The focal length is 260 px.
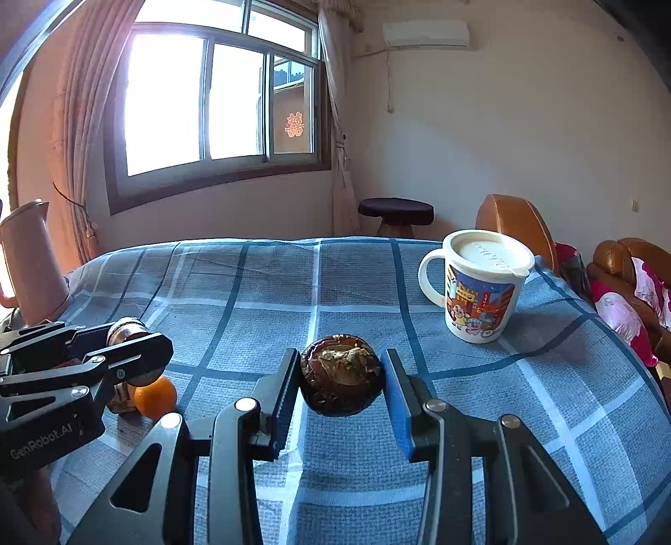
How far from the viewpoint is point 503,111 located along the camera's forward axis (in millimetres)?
1419

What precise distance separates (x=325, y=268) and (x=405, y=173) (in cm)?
218.1

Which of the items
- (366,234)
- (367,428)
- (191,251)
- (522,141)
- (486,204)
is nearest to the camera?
(367,428)

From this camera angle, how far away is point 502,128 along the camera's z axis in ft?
4.908

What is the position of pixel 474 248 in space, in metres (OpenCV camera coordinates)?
(0.142, -0.042, 0.239)

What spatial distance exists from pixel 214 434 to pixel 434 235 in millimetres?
2439

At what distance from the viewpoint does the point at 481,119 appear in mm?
1561

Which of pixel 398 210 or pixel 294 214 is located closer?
pixel 398 210

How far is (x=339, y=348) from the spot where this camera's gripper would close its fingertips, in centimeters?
2.1

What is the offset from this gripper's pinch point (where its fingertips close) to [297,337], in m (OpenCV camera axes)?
(-0.043, 0.013, 0.129)

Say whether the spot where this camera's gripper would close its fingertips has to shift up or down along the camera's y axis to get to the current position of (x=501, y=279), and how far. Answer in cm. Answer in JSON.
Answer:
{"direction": "up", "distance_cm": 4.5}

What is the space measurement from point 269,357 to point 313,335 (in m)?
0.053

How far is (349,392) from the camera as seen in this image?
100 mm

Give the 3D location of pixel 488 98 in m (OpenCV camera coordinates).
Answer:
(1.254, -1.589, 1.432)

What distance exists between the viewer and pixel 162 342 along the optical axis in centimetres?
11.2

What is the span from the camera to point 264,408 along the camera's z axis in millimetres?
77

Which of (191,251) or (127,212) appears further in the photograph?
(127,212)

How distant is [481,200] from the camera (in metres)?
1.883

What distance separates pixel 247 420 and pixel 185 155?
155.7 centimetres

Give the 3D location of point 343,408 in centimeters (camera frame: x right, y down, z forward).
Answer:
(0.2, 5.1, 10.1)

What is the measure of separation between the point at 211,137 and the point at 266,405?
1646 millimetres

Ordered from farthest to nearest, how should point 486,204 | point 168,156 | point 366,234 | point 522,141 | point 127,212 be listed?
point 366,234 > point 522,141 > point 486,204 > point 168,156 > point 127,212

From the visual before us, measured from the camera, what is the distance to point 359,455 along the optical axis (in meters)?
0.146

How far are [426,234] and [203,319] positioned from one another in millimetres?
2307

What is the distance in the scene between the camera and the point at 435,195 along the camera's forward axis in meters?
2.084

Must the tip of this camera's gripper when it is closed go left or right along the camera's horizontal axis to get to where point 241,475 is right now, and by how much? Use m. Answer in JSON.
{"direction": "left", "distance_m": 0.025}

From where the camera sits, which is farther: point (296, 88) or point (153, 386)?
point (296, 88)
